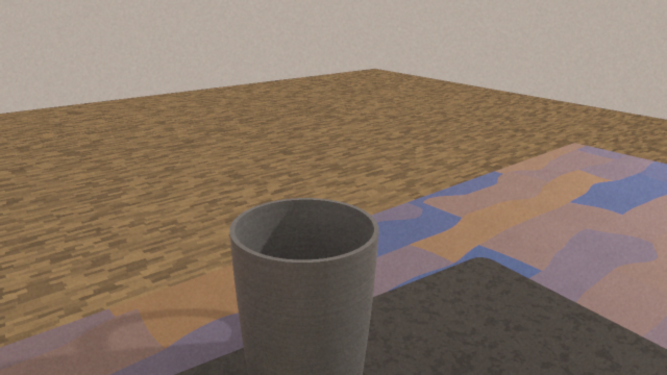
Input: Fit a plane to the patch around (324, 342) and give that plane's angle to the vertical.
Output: 4°
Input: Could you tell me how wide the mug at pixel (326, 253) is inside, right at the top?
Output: 83 mm
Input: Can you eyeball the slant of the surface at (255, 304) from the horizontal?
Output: 87°
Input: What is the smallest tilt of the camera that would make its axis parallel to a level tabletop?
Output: 21°
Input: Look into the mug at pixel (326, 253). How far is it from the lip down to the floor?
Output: 99 mm
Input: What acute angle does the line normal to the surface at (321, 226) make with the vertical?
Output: 88°
